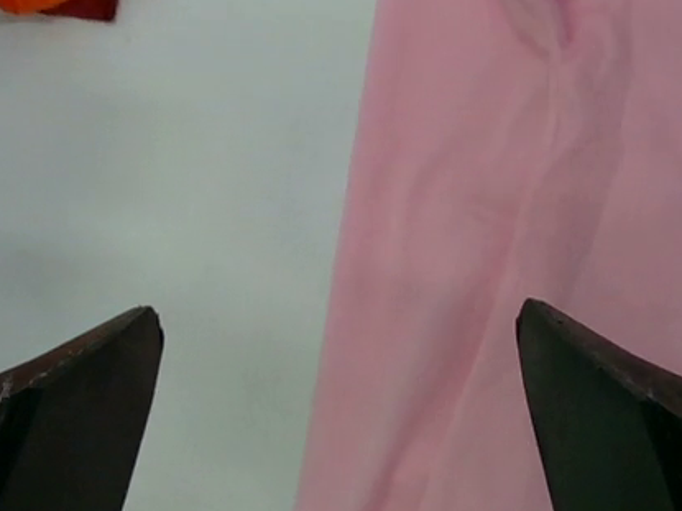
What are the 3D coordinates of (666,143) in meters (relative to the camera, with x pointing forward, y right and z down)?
(0.268, 0.138, -0.047)

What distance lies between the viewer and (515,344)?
0.309 metres

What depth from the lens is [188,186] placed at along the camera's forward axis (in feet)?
1.491

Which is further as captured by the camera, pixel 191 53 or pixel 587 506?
pixel 191 53

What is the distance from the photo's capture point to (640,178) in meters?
0.274

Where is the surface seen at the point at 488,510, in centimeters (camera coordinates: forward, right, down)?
(31.9, 7.2, 12.5)

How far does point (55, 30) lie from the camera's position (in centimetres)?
56.2

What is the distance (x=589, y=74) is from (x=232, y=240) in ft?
0.794

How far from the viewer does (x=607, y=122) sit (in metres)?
0.282

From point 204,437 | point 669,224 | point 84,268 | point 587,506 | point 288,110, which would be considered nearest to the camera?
point 587,506

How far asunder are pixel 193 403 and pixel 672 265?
319 millimetres

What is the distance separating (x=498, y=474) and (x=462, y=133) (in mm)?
169

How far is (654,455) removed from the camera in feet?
0.268

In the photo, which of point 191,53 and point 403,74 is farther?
point 191,53

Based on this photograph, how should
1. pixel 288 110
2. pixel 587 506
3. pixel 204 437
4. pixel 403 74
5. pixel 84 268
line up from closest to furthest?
pixel 587 506 < pixel 403 74 < pixel 288 110 < pixel 204 437 < pixel 84 268

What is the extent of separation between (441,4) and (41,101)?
399 millimetres

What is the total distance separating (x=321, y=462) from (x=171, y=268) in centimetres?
17.6

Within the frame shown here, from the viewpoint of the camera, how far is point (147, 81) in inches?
19.06

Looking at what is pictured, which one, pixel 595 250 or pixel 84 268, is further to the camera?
pixel 84 268

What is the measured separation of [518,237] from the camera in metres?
0.308

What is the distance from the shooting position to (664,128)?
0.879 feet

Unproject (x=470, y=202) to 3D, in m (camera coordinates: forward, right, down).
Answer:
(0.324, 0.065, -0.026)
